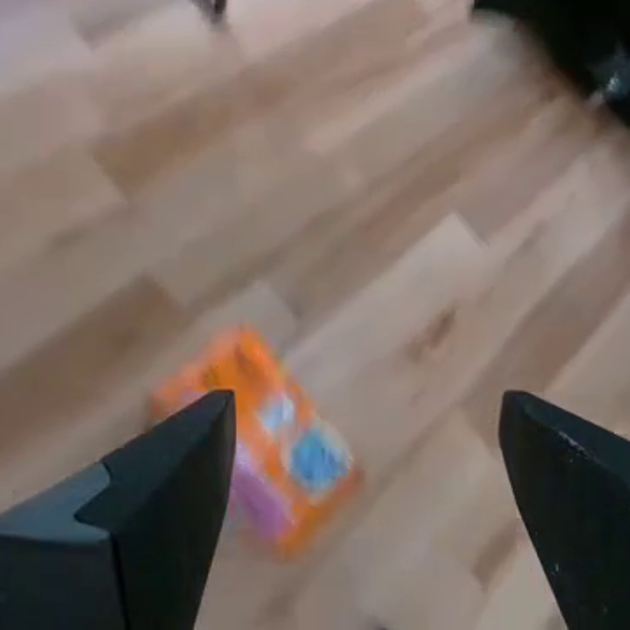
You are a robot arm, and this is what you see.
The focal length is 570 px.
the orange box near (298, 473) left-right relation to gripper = left
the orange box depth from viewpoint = 19.4 cm
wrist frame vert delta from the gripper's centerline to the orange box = down by 6.0 cm
